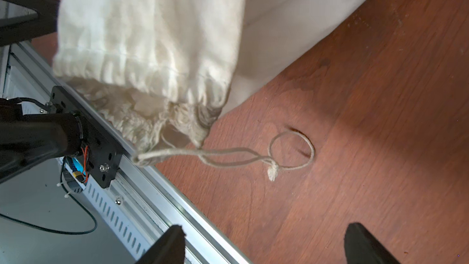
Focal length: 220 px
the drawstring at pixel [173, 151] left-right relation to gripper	left
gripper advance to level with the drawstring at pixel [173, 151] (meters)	0.015
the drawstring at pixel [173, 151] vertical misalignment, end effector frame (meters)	up: 0.032
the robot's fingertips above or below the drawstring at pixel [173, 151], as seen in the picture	below
